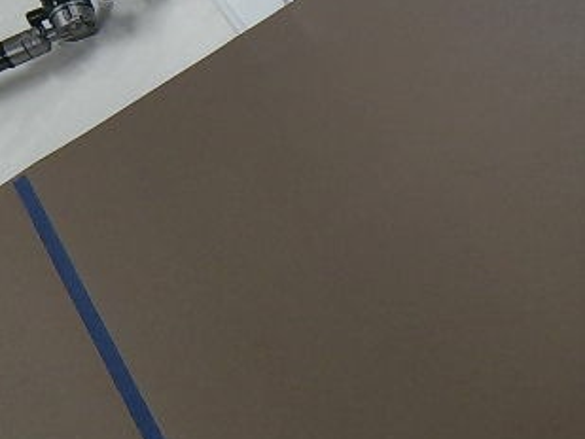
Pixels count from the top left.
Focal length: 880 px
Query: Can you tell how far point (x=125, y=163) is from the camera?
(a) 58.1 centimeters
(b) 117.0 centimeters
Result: (a)
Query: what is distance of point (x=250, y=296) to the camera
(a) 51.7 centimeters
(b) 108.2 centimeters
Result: (a)
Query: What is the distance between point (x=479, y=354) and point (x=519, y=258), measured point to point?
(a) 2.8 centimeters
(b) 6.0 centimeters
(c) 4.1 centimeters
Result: (b)
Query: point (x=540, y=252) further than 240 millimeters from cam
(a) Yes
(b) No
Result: (a)
